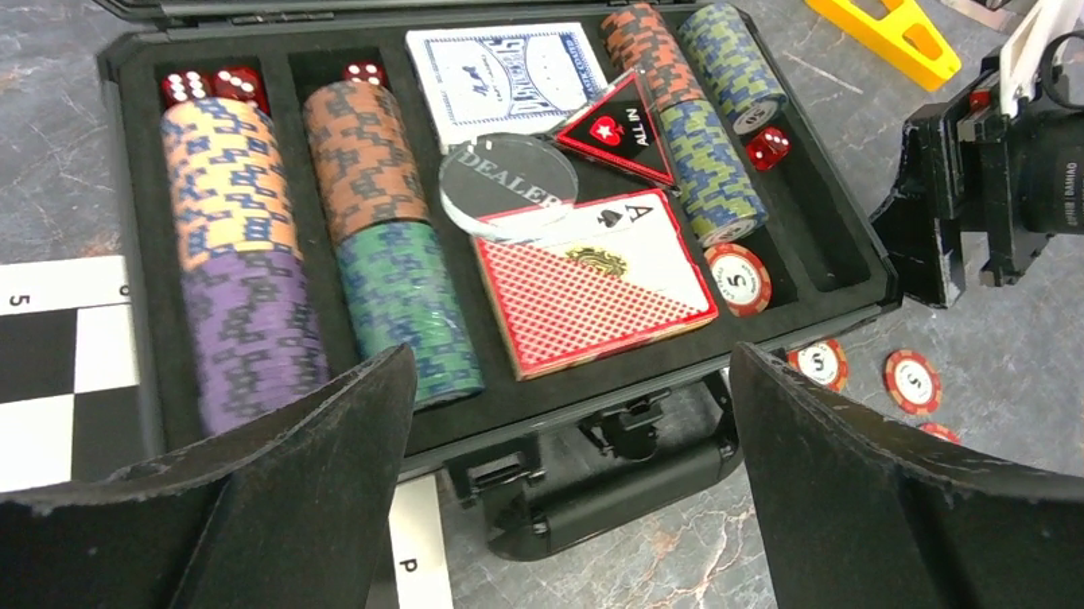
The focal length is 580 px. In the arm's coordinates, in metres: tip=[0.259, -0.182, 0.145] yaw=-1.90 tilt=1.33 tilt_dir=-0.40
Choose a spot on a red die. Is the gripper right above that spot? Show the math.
Red die: pixel (236, 80)
Going straight down, the gripper lands at: (519, 421)
Gap right in the image ≈ -0.127 m
Gap up in the image ≈ 0.140 m
Image right, in the arm's axes = (cos(yaw), sin(yaw)) = (cos(-1.90), sin(-1.90)) = (-0.323, -0.946)
Image up, in the arm's axes = (-sin(yaw), cos(yaw)) = (0.946, -0.323)
Move = gap right × image right + gap up × image up = -0.127 × (-0.323, -0.946) + 0.140 × (0.946, -0.323) = (0.173, 0.075) m
Goal = tip + move = (0.259, -0.182) + (0.173, 0.075) = (0.432, -0.107) m
Length of the move = √(0.173² + 0.075²) = 0.189 m
Lined up (within 0.02 m)? 0.189 ≥ 0.02, so no
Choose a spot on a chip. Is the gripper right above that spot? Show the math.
Chip: pixel (913, 386)
Going straight down, the gripper lands at: (519, 421)
Gap right in the image ≈ 0.246 m
Gap up in the image ≈ 0.045 m
Image right, in the arm's axes = (cos(yaw), sin(yaw)) = (cos(-1.90), sin(-1.90)) = (-0.323, -0.946)
Image up, in the arm's axes = (-sin(yaw), cos(yaw)) = (0.946, -0.323)
Move = gap right × image right + gap up × image up = 0.246 × (-0.323, -0.946) + 0.045 × (0.946, -0.323) = (-0.037, -0.247) m
Goal = tip + move = (0.259, -0.182) + (-0.037, -0.247) = (0.222, -0.429) m
Length of the move = √((-0.037)² + (-0.247)²) = 0.250 m
Lined up (within 0.02 m)? 0.250 ≥ 0.02, so no
